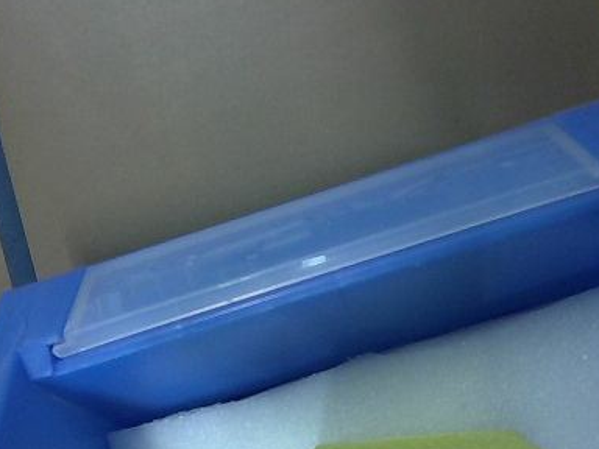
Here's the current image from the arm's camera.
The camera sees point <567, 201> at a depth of 18.6 cm.
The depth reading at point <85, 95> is 28.4 cm.
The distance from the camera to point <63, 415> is 20.6 cm.
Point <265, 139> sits 27.2 cm from the camera.
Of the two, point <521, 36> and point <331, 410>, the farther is point <521, 36>.
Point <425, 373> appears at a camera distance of 21.9 cm.
